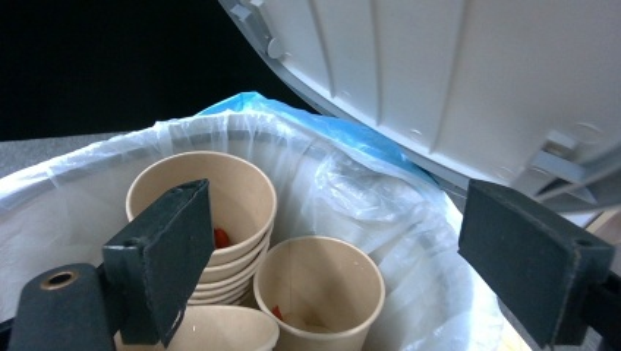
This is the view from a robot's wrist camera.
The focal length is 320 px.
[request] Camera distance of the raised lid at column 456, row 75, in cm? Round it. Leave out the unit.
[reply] 11
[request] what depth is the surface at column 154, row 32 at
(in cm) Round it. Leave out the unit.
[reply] 76
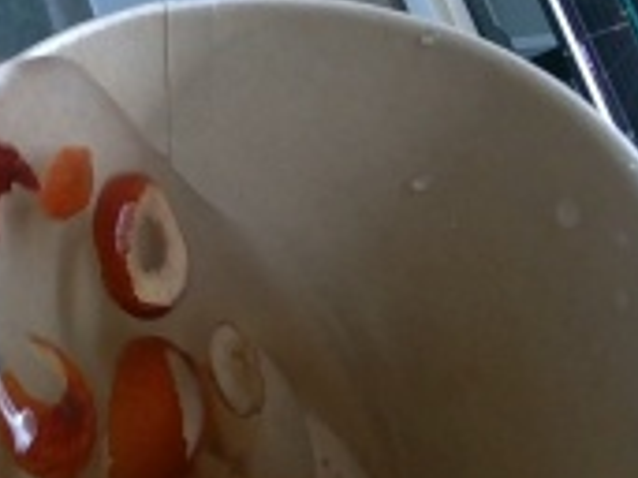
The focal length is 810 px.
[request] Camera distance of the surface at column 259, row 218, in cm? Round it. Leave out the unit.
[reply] 12
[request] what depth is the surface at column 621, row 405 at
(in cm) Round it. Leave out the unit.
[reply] 9
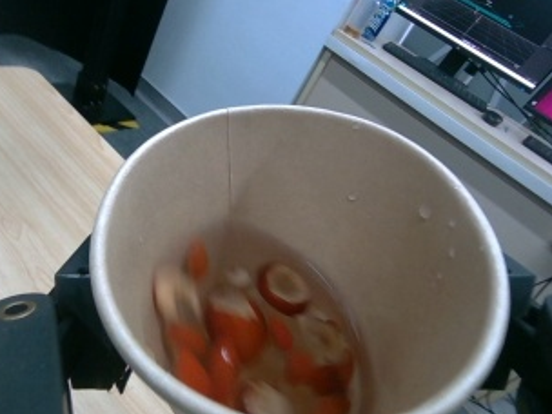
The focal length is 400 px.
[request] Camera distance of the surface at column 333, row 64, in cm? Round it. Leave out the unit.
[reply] 141
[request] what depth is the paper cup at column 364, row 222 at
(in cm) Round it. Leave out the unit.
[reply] 11
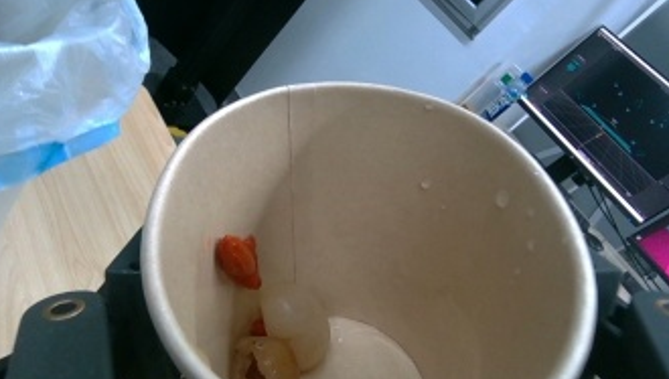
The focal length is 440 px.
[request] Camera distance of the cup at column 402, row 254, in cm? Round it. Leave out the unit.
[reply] 13
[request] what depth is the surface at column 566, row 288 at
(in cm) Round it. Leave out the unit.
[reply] 7
